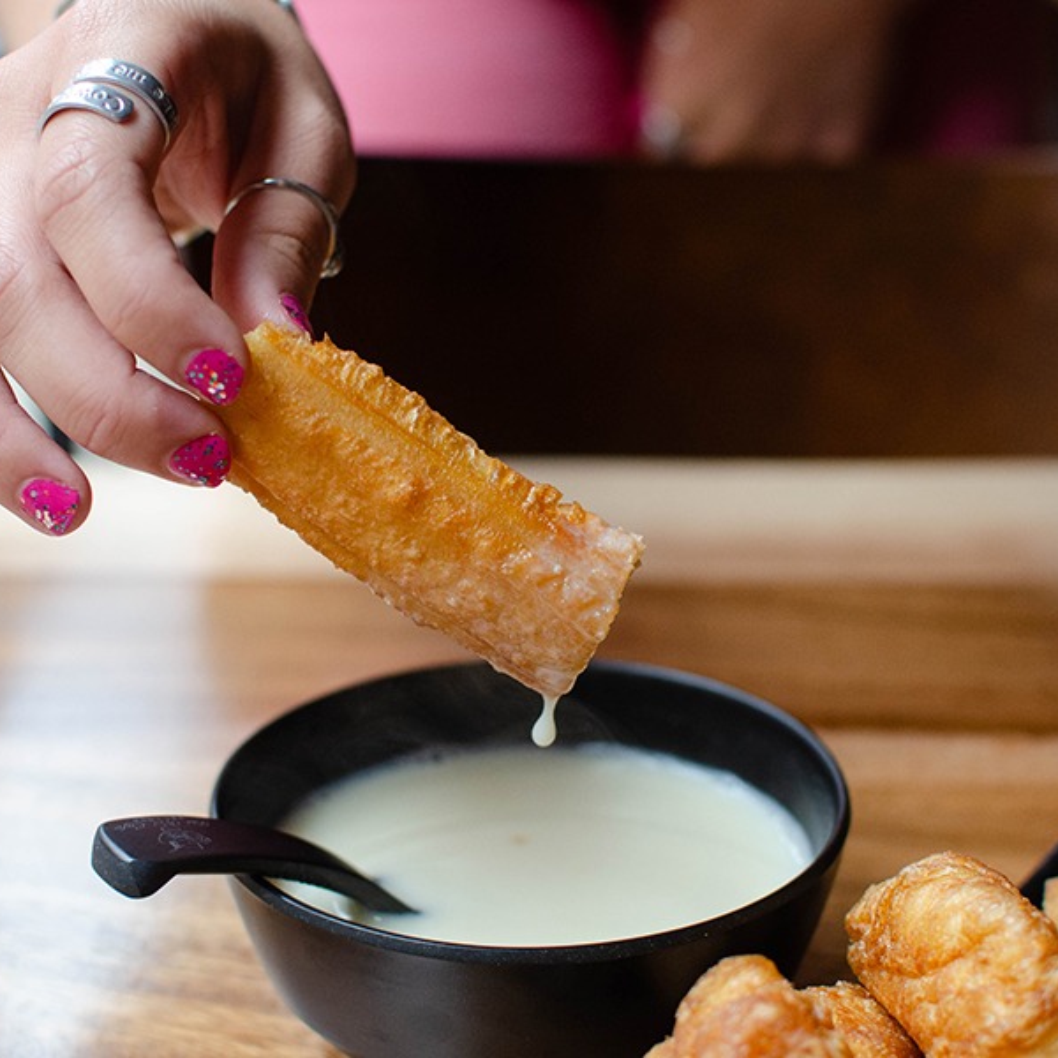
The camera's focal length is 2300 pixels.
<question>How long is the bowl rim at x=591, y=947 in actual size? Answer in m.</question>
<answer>0.102 meters, roughly.</answer>
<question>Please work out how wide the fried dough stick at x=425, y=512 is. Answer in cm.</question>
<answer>About 3.1 centimeters.</answer>
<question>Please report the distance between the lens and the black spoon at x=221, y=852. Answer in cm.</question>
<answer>I'd estimate 39.1 centimeters.</answer>
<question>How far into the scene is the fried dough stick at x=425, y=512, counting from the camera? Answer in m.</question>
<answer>Approximately 0.402 meters.</answer>
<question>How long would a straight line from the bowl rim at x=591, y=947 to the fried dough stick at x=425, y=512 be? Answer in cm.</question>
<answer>Just about 8.1 centimeters.</answer>
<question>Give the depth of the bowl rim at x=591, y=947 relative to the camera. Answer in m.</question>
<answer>Estimated at 0.373 meters.</answer>
